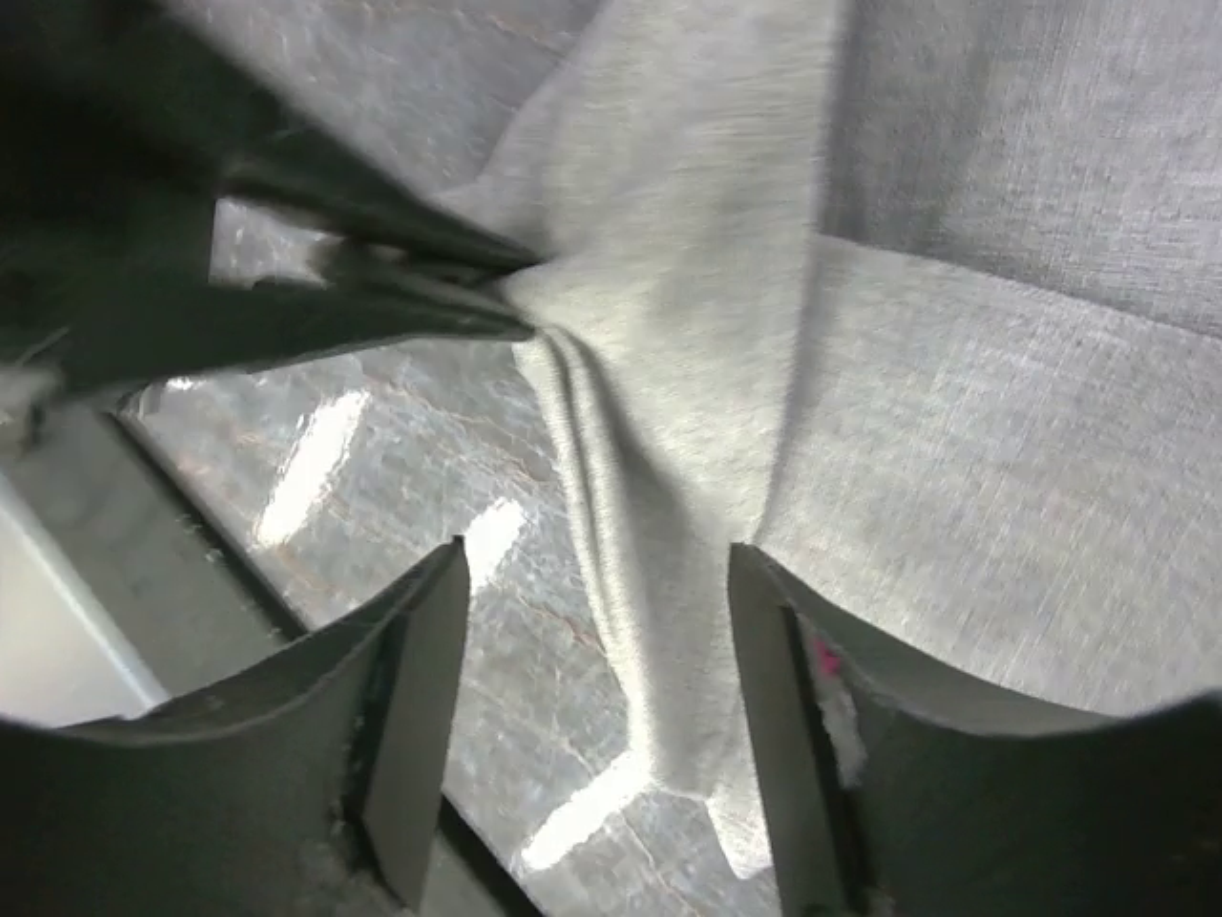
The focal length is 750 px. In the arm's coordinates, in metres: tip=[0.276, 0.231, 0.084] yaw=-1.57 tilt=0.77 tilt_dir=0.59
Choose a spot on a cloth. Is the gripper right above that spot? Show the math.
Cloth: at (875, 295)
Going straight down, the gripper lands at: (713, 485)
Offset right in the picture ≈ 0.037 m
Offset up in the picture ≈ 0.051 m
Picture right, in the arm's axes = (cos(yaw), sin(yaw)) = (cos(-1.57), sin(-1.57)) = (0.001, -1.000)
Picture up, in the arm's axes = (-sin(yaw), cos(yaw)) = (1.000, 0.001)
Move = offset right * picture right + offset up * picture up = 0.037 * (0.001, -1.000) + 0.051 * (1.000, 0.001) = (0.051, -0.037) m
Goal = tip + move = (0.276, 0.231) + (0.051, -0.037) = (0.327, 0.194) m
Length of the move = sqrt(0.051^2 + (-0.037)^2) = 0.063 m
Lined up (within 0.02 m)? 0.063 >= 0.02, so no
